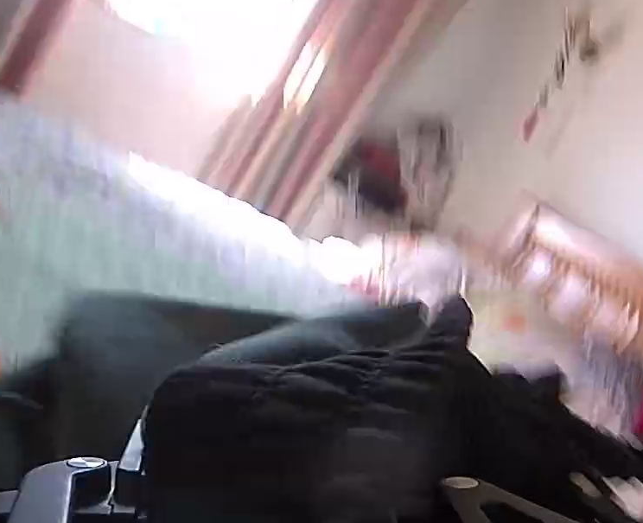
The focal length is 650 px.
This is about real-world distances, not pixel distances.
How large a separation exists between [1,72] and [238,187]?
109.0 centimetres

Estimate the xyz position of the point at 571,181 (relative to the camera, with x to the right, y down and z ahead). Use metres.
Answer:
(0.945, -0.299, 2.279)

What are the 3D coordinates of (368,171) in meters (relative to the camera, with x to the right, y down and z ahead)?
(0.205, -0.379, 2.727)

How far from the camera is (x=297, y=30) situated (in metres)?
2.620

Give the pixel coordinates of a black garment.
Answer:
(317, 405)

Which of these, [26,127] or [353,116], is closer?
[26,127]

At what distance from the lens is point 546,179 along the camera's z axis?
2.386m

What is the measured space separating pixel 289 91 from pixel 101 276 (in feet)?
6.688

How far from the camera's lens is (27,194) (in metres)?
0.915

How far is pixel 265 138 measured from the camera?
105.83 inches

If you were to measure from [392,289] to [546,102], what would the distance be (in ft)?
4.144

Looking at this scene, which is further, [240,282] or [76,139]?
[76,139]

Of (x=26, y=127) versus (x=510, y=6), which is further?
(x=510, y=6)

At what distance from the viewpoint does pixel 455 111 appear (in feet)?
9.746

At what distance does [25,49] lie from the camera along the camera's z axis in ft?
7.078

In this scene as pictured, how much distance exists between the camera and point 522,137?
2558mm

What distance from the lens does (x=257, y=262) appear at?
1426 millimetres

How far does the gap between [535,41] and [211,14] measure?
1.456 meters
